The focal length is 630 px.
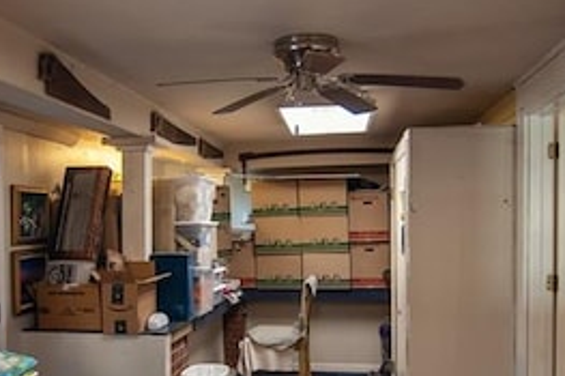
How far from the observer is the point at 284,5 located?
2.32 m

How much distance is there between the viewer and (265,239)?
6.02 metres

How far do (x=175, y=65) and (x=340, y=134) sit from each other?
9.64 ft

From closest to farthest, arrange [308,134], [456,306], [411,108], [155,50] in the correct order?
[155,50] → [456,306] → [411,108] → [308,134]

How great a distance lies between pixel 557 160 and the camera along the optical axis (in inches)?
130

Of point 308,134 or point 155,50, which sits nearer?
point 155,50

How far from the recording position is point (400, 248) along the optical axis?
438 centimetres

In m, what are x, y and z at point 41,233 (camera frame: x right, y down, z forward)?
(-1.50, 0.28, 3.78)

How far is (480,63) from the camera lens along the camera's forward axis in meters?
3.37

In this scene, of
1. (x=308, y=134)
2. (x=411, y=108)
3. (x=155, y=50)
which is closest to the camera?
(x=155, y=50)

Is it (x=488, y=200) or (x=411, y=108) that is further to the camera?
(x=411, y=108)

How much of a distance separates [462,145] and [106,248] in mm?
2283

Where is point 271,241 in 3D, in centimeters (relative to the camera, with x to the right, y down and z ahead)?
(-12, 53, 600)

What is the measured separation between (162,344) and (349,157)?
328cm

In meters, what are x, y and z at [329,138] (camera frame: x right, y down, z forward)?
(0.43, -0.45, 6.05)

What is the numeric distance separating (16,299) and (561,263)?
299cm

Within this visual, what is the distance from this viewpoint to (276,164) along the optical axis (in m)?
6.25

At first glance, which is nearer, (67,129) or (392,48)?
(392,48)

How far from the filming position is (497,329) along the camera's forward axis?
3654 millimetres

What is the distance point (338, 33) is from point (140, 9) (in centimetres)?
83

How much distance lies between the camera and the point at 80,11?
2.32 m

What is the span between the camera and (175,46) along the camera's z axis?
2802 mm

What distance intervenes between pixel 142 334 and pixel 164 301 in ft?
1.48
